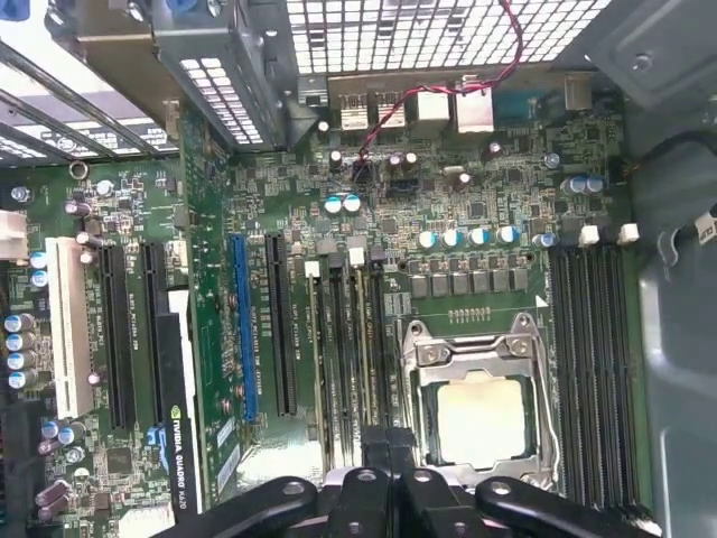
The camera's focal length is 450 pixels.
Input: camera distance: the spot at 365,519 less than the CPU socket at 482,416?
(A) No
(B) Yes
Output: (B) Yes
